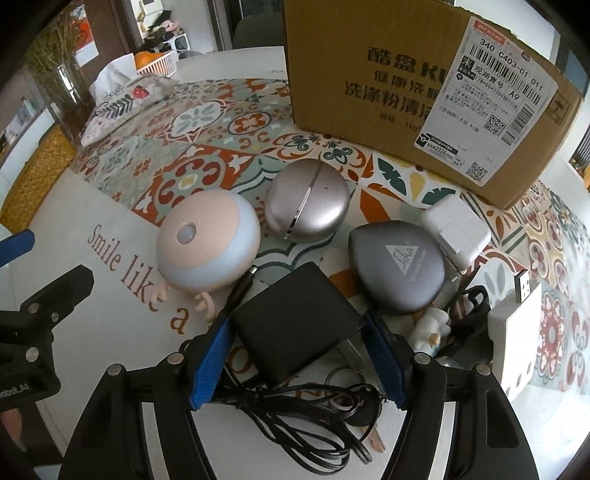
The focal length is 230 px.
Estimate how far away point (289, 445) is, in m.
0.08
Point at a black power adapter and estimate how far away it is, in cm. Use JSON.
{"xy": [295, 325], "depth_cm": 9.6}
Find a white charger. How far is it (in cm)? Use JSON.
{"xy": [455, 232], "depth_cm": 11.4}
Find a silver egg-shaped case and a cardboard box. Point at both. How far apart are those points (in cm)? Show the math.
Silver egg-shaped case: at (308, 201), depth ≈ 13.0 cm
Cardboard box: at (406, 92), depth ≈ 12.4 cm
Gap in the image plane ≈ 11.7 cm
Depth gap = 13.0 - 12.4 = 0.6 cm
Total distance = √(gap in the image plane² + depth gap²) = √(11.7² + 0.6²) = 11.7 cm
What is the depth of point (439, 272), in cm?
10.7
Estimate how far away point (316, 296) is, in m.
0.10
